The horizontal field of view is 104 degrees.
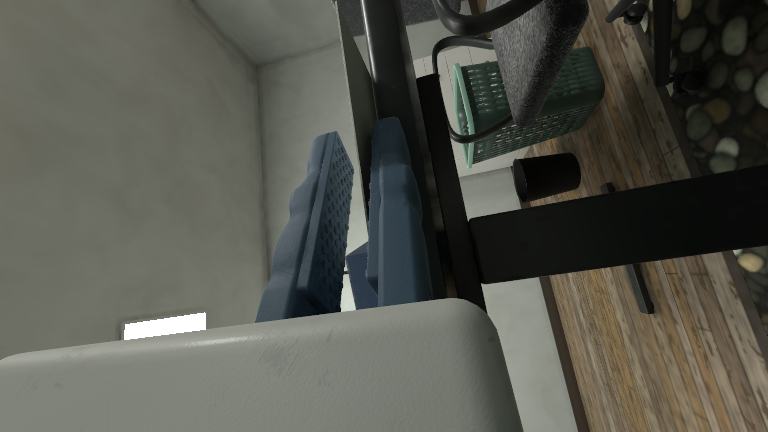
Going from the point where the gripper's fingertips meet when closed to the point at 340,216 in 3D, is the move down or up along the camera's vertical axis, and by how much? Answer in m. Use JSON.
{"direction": "down", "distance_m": 0.033}

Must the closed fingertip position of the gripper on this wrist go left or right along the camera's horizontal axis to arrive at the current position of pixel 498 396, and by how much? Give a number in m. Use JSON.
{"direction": "right", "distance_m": 0.019}

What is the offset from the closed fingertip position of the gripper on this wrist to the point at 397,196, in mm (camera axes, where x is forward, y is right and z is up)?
(-42, 7, -27)

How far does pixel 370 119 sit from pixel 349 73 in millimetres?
27

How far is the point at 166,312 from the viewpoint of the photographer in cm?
196.1

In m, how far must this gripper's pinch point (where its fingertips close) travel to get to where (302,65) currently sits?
3.880

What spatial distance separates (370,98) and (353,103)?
0.042 meters

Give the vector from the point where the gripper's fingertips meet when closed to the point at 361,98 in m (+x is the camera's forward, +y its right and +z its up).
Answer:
(-0.006, -0.007, 0.017)

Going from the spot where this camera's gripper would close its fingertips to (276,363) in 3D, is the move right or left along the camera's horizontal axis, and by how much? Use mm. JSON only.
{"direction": "left", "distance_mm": 17}

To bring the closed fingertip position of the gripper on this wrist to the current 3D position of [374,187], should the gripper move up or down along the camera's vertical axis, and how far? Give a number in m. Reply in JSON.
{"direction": "down", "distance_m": 0.023}

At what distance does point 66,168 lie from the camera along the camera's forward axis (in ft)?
5.185

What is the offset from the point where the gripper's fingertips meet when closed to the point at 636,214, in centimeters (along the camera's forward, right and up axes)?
(18.8, 27.3, -3.1)

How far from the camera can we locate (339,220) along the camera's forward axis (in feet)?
0.362

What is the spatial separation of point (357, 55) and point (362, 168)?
6.5cm

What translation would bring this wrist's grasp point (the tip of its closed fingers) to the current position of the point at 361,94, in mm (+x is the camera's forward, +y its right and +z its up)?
(-4, -7, 20)

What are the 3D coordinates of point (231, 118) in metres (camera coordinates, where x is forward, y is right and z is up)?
(2.994, -1.521, 0.973)

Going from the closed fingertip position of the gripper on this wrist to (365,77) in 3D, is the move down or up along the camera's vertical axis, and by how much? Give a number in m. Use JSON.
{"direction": "up", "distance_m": 0.035}

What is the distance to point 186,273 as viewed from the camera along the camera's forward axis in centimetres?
216.1

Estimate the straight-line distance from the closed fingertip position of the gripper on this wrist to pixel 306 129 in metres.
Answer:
3.410

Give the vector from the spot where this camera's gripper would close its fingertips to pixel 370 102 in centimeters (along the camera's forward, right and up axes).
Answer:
(1.4, -0.4, 2.3)
